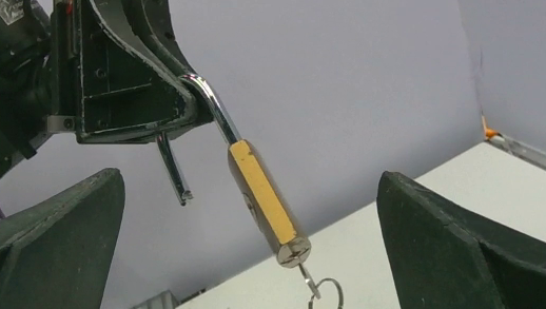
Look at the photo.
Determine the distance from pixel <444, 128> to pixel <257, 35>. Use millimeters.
About 459 millimeters
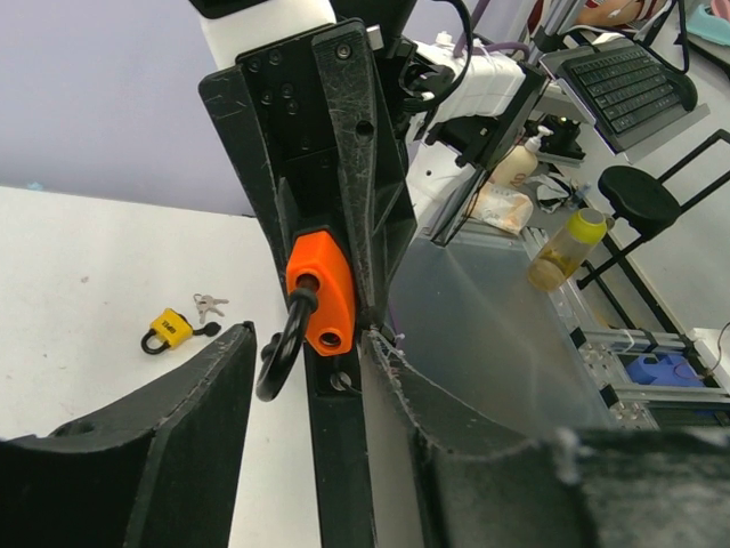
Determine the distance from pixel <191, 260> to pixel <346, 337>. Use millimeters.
About 640 millimeters
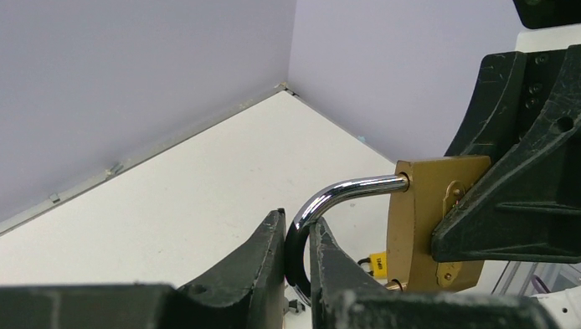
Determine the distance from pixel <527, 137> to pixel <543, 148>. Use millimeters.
About 10 millimeters
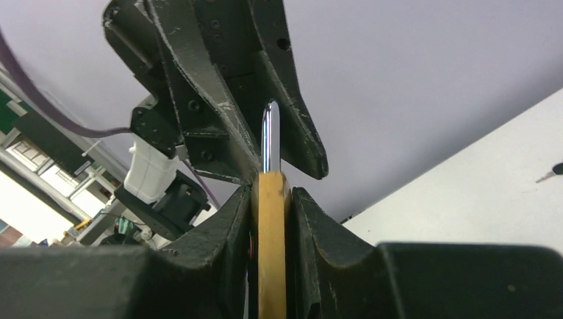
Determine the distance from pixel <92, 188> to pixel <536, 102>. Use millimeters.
About 3163 millimeters
